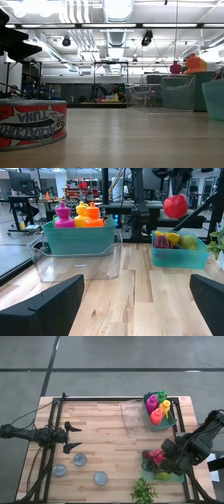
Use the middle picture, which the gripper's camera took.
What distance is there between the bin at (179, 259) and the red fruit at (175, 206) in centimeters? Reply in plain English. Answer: From the bin at (179, 259) to the red fruit at (175, 206) it is 17 cm.
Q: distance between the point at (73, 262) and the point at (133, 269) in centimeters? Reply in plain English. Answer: The distance separating the point at (73, 262) and the point at (133, 269) is roughly 19 cm.
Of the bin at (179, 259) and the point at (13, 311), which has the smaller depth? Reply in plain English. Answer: Checking the bin at (179, 259) against the point at (13, 311), the one with less depth is the point at (13, 311).
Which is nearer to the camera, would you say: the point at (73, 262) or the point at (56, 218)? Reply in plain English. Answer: Of the two, the point at (73, 262) and the point at (56, 218), the one nearest the camera is the point at (73, 262).
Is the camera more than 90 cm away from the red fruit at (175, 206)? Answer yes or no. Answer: no
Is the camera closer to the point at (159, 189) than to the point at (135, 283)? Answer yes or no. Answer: no
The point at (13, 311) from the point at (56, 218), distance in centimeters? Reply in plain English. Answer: From the point at (13, 311) to the point at (56, 218) it is 59 cm.
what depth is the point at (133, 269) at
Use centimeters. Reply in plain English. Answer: Along the camera's viewing axis, the point at (133, 269) is 49 cm out.
